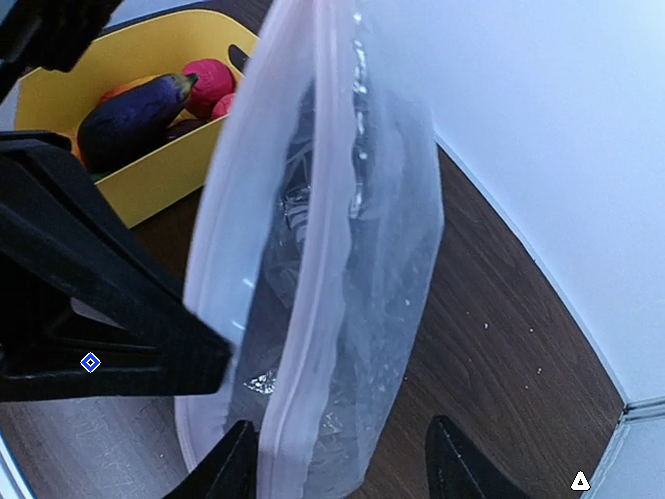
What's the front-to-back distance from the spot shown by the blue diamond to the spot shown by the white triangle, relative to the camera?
28.4 cm
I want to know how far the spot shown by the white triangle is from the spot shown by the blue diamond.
59.9 cm
